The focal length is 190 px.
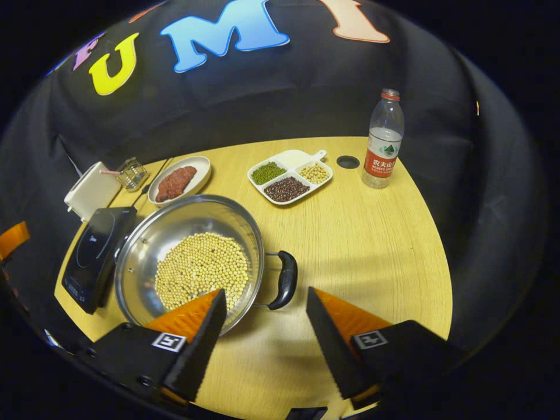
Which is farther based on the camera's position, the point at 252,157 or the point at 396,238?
the point at 252,157

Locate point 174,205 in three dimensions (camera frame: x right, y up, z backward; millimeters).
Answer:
(-196, 12, -309)

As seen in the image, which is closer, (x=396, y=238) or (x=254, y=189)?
(x=396, y=238)

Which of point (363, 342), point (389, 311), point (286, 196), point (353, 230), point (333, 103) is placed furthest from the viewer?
point (333, 103)

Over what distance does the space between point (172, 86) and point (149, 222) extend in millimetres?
509

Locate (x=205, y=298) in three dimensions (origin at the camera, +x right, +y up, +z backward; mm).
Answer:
(-55, -75, -117)

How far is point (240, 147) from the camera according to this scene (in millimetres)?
588

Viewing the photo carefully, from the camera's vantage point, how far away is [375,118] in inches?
9.85

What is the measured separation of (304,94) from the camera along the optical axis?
0.43 m

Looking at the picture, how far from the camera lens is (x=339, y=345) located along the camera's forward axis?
0.07 m

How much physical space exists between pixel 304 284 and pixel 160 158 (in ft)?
2.57

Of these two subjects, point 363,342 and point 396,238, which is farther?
point 396,238

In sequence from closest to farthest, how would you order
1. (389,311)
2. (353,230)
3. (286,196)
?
(389,311) < (353,230) < (286,196)

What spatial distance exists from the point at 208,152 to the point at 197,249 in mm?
456

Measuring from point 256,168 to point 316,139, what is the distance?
0.781 feet

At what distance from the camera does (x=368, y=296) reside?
0.691 ft

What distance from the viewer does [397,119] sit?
22.8cm

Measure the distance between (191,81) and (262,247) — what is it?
23.27 inches

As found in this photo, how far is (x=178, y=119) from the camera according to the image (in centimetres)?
51.7

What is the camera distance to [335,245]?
0.919 feet

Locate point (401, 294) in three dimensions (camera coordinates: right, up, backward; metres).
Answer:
(0.174, -0.132, -0.198)

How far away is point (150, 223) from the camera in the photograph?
293 millimetres
